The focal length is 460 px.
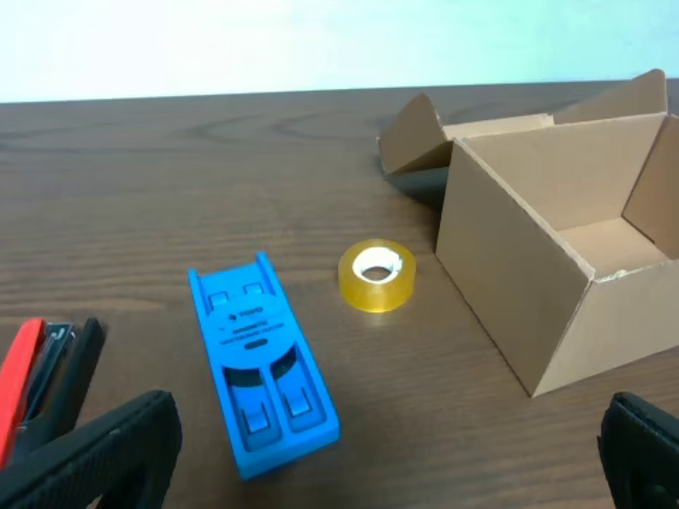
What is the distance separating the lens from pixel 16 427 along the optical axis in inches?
9.24

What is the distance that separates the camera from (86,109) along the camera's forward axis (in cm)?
54.3

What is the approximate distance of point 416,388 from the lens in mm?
267

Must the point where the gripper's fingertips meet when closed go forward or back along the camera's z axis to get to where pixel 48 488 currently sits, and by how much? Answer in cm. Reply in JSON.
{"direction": "back", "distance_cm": 2.9}

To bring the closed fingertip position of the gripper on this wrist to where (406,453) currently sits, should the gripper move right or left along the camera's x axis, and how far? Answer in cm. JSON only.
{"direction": "right", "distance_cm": 2.7}

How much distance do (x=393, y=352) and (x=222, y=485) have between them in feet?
0.390

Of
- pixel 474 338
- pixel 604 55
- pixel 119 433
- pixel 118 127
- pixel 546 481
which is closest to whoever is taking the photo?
pixel 119 433

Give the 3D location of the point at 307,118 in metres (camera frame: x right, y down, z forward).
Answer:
(-0.035, -0.157, 0.534)

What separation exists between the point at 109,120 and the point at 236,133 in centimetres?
14.1

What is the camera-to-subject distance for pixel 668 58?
65.3 cm

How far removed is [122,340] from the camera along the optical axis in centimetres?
29.7

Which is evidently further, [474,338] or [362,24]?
[362,24]

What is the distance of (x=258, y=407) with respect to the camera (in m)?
0.249

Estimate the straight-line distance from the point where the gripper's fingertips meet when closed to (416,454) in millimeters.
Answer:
162

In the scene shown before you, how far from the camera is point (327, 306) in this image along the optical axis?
31.6 centimetres

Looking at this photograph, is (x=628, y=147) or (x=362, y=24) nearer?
(x=628, y=147)

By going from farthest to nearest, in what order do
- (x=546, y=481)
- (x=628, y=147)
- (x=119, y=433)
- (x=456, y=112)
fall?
(x=456, y=112), (x=628, y=147), (x=546, y=481), (x=119, y=433)

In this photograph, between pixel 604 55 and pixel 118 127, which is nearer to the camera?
pixel 118 127

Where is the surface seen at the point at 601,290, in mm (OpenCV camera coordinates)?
(120, 16, 198)

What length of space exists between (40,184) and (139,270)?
16.2 centimetres

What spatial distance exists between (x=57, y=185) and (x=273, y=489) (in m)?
0.341

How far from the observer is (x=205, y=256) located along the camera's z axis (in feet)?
1.164

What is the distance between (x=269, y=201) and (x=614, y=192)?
0.971 ft

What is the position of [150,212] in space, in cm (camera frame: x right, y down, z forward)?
(-15.5, -3.4, 39.6)

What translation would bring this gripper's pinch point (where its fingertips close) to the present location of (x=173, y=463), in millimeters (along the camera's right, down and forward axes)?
(-44, 10, 5)

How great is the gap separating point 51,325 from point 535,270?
0.913 feet

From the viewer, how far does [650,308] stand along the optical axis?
22.9 centimetres
